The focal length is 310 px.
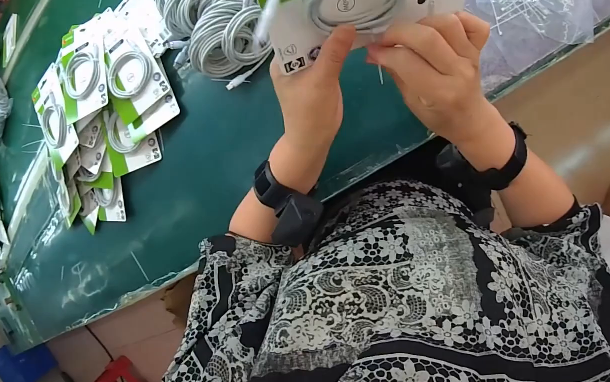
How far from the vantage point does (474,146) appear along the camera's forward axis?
247 mm

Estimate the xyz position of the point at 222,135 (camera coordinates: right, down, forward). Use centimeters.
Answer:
(-12.7, -8.1, 45.1)

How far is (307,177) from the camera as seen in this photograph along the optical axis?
1.007ft

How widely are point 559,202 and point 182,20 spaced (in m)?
0.52

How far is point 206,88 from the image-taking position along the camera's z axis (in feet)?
1.44

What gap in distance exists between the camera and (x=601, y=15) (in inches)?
9.46

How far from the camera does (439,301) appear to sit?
225mm

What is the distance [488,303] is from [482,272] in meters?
0.03

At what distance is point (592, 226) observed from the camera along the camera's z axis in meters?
0.23

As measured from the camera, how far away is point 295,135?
276 millimetres

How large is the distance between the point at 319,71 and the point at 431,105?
9.3cm

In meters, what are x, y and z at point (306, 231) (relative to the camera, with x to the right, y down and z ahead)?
(0.001, 0.038, 0.285)

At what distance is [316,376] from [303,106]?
8.56 inches

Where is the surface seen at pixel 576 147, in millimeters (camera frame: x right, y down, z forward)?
(2178, -287, 1744)

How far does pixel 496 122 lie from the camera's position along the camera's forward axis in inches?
9.52

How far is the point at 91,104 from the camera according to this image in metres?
0.41
